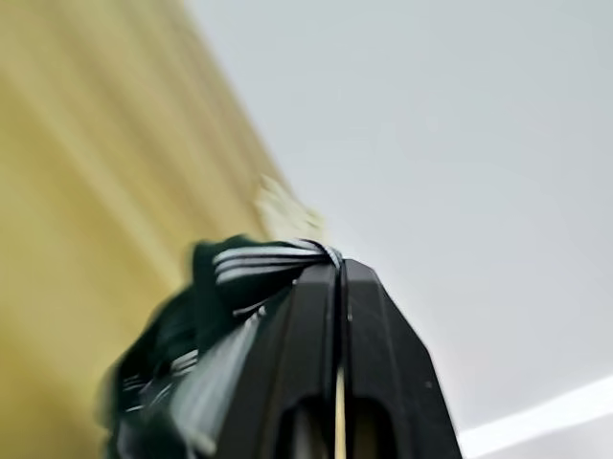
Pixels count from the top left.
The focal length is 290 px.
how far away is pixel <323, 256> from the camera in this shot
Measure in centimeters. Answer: Pixel <323, 256> has a depth from the camera of 10 cm.
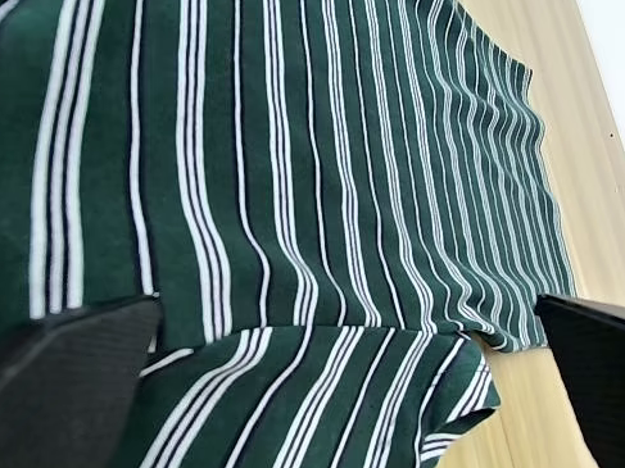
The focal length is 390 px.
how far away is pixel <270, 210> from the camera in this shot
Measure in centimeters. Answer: Pixel <270, 210> has a depth from the camera of 16 cm.
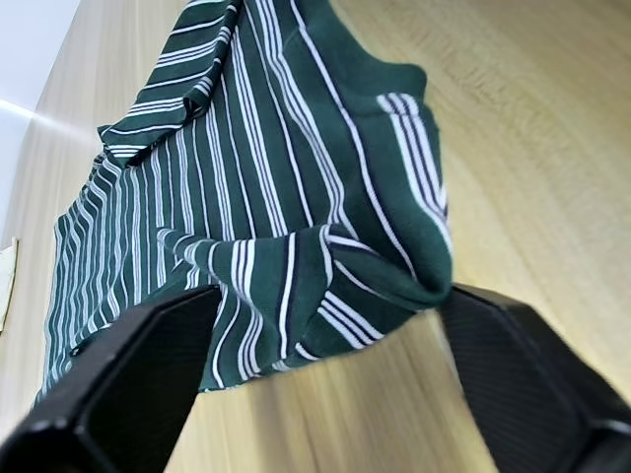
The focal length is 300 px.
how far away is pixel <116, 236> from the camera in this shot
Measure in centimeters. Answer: Pixel <116, 236> has a depth from the camera of 27 cm.
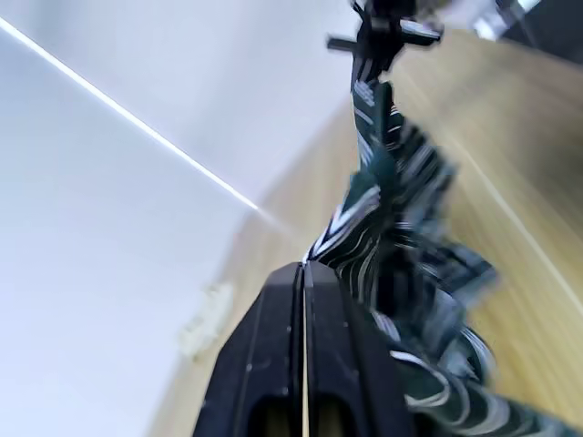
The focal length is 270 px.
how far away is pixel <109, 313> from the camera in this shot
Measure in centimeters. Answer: Pixel <109, 313> has a depth from the camera of 71 cm.
